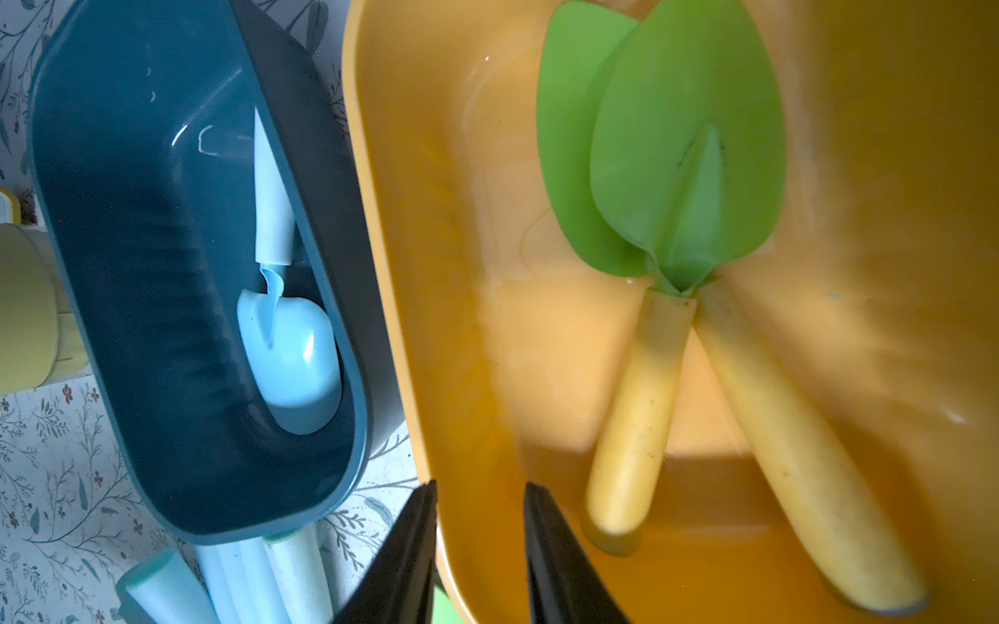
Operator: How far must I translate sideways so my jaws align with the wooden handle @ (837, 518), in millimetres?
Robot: 106 mm right
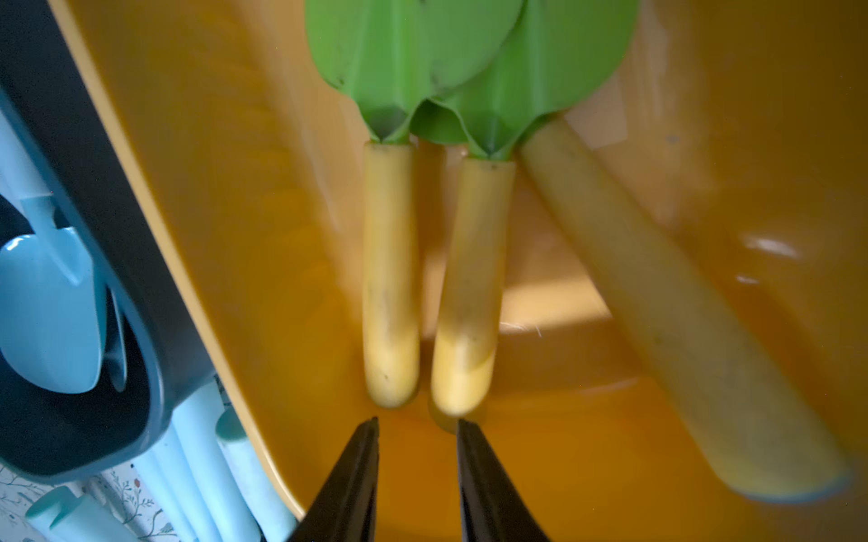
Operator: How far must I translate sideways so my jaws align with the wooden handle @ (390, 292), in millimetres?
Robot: 12 mm left
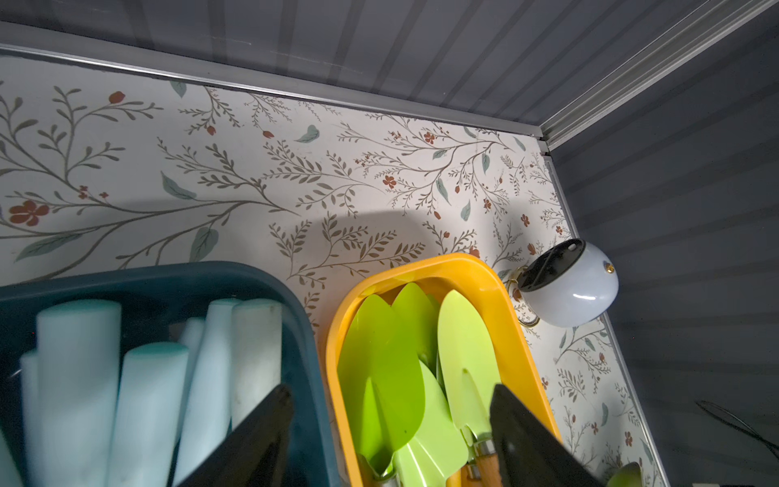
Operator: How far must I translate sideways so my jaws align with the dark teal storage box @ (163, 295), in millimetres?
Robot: 124 mm left
